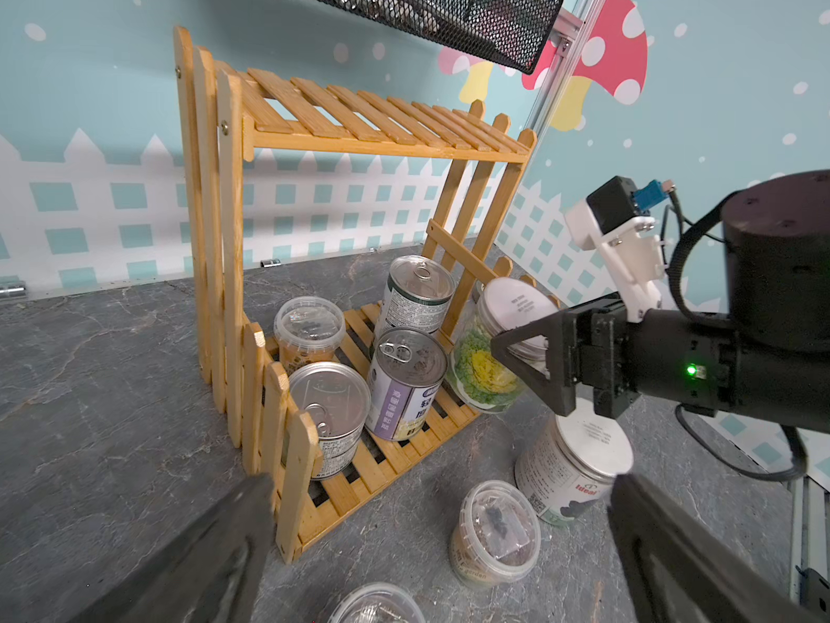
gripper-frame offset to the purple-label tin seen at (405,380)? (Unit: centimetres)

It's 3cm to the left, 12cm down and 19cm forward in the gripper's frame.

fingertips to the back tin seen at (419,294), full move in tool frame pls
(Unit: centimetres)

Measured from the fingertips in the gripper frame, the back tin seen at (419,294) lies 2cm to the left, 7cm down and 26cm forward.

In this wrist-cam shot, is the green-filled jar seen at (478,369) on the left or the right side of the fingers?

It's right for the green-filled jar seen at (478,369).

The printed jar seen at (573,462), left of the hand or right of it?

Pretty sure it's right.

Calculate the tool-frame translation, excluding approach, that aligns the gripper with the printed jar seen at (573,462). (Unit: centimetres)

In the tool frame, pointing the fingers straight at the printed jar seen at (573,462) calls for a shift of 13cm to the right and 19cm down.

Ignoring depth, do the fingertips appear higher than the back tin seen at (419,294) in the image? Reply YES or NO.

NO.

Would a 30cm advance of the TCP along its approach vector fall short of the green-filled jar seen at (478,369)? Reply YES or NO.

NO

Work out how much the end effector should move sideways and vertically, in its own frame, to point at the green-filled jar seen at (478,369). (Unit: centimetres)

The sideways and vertical offset from the gripper's axis to the green-filled jar seen at (478,369) is 4cm to the right and 12cm down.

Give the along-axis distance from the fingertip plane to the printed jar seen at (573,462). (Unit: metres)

Approximately 0.17m.

